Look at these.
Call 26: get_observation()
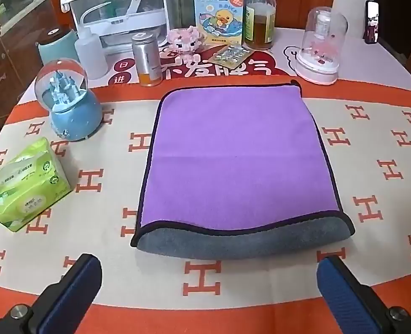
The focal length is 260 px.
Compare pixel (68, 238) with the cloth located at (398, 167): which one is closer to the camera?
pixel (68, 238)

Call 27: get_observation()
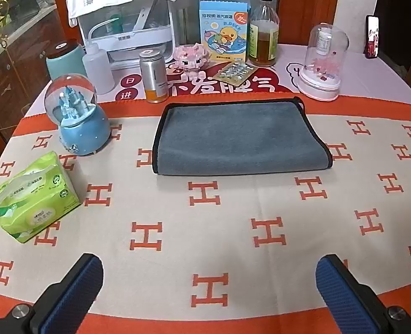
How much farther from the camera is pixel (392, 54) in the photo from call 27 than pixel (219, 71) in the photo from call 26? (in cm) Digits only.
180.1

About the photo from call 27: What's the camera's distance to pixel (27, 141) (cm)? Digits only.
50.4

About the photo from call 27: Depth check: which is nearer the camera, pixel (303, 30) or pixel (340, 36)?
pixel (340, 36)

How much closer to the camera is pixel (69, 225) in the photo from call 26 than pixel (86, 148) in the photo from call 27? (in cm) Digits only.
9.8

